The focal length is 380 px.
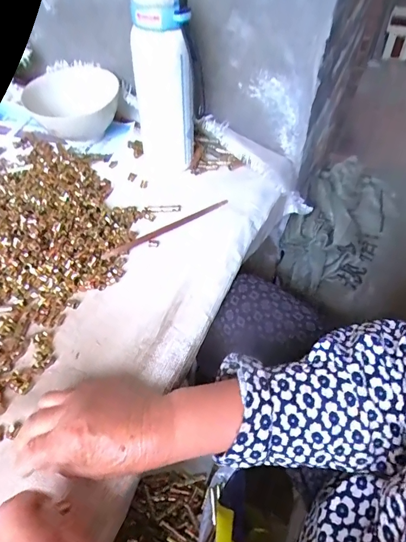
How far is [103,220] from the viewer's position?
1.654ft

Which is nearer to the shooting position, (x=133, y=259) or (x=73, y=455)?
(x=73, y=455)

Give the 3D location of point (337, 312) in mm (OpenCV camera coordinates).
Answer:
(267, 83, 759)

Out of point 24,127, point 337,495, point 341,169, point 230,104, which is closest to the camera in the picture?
point 337,495

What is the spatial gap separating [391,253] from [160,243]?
51.4cm

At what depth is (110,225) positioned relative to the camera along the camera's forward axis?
502 millimetres

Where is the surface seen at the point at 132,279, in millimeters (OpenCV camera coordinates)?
(-84, 11, 455)

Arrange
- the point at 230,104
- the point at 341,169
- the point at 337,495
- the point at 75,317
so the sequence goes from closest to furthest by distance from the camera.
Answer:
the point at 337,495 < the point at 75,317 < the point at 230,104 < the point at 341,169

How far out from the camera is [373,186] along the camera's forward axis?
2.845 ft

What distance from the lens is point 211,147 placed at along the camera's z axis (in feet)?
1.952

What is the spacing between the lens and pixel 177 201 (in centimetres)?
52.9

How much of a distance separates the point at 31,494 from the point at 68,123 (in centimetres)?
49.3

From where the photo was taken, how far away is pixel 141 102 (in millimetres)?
517

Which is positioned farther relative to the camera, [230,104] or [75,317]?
[230,104]

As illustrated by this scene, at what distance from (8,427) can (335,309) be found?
603 millimetres

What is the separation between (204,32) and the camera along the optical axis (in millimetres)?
508

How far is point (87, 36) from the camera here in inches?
24.10

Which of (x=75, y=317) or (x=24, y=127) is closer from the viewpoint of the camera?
(x=75, y=317)

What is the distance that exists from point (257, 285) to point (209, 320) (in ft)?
0.248

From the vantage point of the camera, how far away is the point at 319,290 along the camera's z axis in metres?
0.741

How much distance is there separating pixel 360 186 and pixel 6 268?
694 mm

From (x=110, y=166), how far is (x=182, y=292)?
0.865ft

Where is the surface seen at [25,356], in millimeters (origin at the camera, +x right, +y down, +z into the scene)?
(-186, 89, 398)
